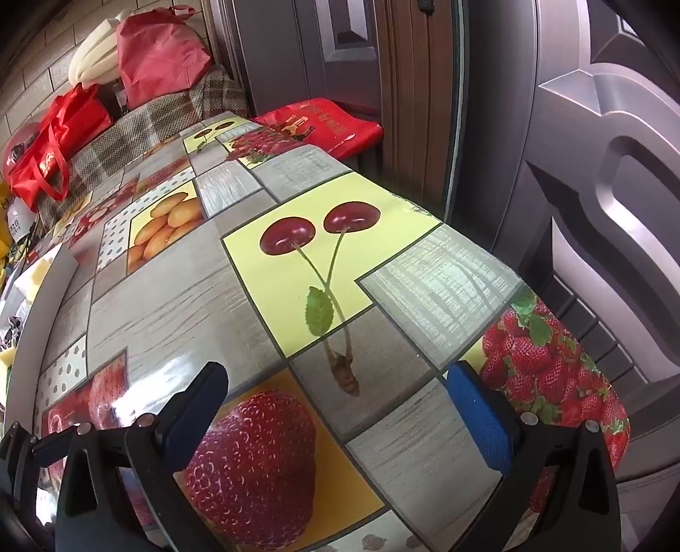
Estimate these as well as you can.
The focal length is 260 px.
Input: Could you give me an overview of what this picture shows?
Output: A gripper reaches over a table covered with a glossy, patchwork-style cloth printed with fruit and wood-look panels. Several bags sit on a plaid fabric behind the table, and a red package lies near its far end. Dark panelled doors stand on the right, and a pale box with assorted items is at the left edge.
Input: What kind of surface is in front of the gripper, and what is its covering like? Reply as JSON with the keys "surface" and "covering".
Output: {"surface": "table", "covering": "glossy patchwork-style cloth with printed fruit"}
Input: Along the viewing direction, how far away is the red bag seen at (x=322, y=123)? Give it in meters. Digits only.
Output: 0.549
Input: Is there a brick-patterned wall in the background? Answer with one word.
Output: Yes
Input: How much larger is the depth of the point at (x=486, y=229) than that of the point at (x=182, y=283)? Give it in meters. Digits only.
Output: 0.235
Input: Find the distance between the plaid cover seen at (x=140, y=123) and the camera. Give it in meters. Digits only.
Output: 0.444
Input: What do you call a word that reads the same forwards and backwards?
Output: A palindrome
